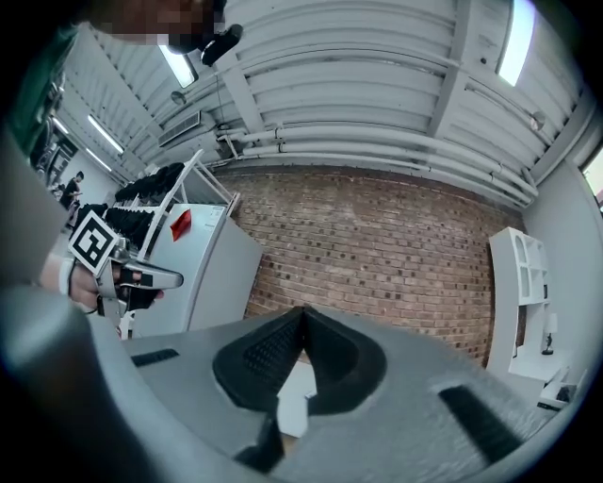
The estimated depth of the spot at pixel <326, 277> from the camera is 1007mm.
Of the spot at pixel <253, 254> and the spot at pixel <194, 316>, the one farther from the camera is the spot at pixel <253, 254>.
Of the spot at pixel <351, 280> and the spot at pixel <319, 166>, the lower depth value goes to the spot at pixel <351, 280>.
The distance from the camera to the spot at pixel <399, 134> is 887mm.
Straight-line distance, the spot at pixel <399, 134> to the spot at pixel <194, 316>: 1815mm.
